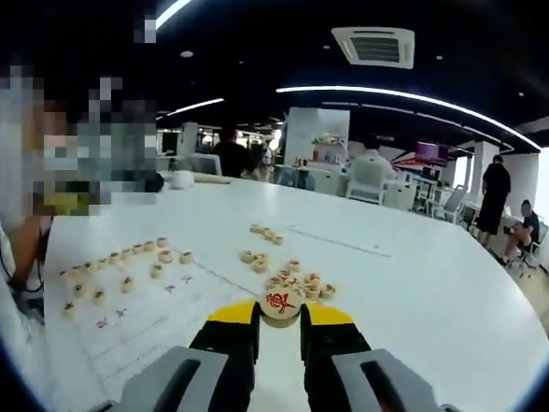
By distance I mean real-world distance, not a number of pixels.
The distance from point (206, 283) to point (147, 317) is 11.1cm.
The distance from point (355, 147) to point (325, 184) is 216.5cm.
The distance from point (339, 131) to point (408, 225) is 369.8cm.
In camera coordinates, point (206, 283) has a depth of 27.5cm.
